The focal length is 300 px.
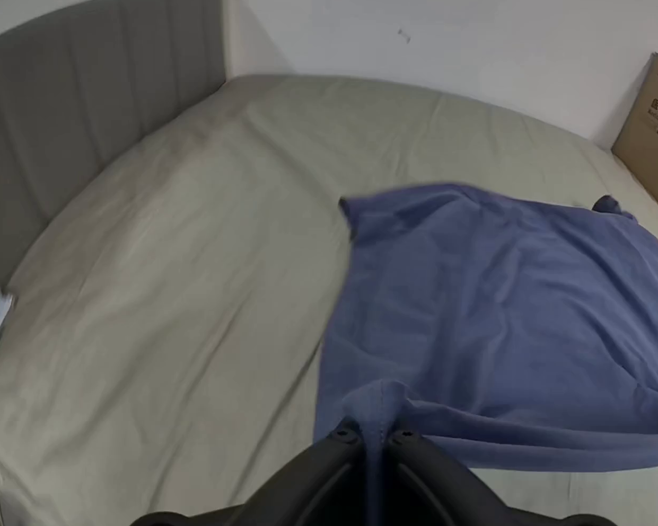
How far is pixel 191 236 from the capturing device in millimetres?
338

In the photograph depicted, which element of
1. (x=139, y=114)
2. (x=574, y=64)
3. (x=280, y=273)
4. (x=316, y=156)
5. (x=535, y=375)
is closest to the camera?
(x=535, y=375)

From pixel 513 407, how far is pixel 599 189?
657 millimetres

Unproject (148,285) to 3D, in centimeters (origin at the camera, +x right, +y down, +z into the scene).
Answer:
(-19.4, 2.0, 28.8)

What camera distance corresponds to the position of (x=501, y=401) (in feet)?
0.610

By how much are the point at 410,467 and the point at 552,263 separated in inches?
13.16

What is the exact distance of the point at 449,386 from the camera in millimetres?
197

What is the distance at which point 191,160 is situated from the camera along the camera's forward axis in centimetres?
47.0

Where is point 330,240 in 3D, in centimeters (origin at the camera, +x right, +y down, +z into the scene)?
(0.1, -2.5, 33.2)

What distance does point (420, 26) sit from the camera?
2.430ft

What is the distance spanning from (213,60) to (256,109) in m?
0.372

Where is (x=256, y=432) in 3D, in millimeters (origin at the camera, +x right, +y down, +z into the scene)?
(-57, 123, 196)

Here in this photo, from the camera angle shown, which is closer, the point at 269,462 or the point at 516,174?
the point at 269,462

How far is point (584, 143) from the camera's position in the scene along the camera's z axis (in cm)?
74.8

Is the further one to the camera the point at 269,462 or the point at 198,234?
the point at 198,234

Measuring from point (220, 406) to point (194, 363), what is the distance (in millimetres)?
46

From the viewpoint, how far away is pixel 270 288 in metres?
0.287

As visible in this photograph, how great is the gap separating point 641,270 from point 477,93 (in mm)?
834

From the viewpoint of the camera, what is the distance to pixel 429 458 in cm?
6.9

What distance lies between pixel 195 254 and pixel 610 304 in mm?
484

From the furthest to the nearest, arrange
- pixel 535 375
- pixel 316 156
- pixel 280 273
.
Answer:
pixel 316 156
pixel 280 273
pixel 535 375

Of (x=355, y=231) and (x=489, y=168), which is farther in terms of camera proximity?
(x=489, y=168)

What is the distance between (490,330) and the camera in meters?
0.233
